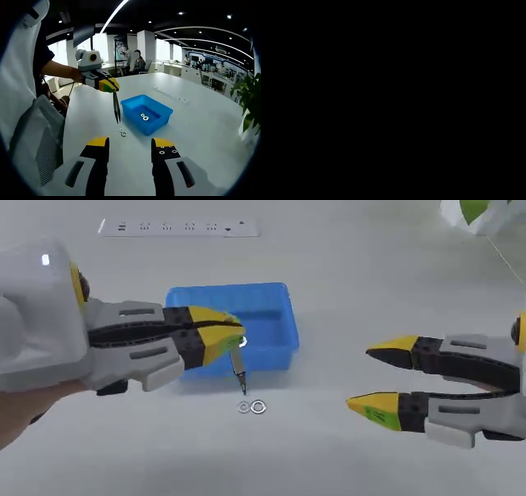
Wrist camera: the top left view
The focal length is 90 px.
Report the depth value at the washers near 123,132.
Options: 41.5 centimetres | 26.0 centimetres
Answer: 26.0 centimetres
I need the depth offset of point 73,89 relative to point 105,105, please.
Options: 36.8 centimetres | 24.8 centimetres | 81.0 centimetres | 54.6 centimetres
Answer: 24.8 centimetres
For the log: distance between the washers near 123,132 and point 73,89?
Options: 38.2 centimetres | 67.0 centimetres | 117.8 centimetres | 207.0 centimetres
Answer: 67.0 centimetres
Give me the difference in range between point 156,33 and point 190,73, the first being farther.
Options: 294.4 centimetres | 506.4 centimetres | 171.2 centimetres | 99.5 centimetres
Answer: 171.2 centimetres
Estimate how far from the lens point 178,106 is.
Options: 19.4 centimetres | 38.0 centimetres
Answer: 38.0 centimetres
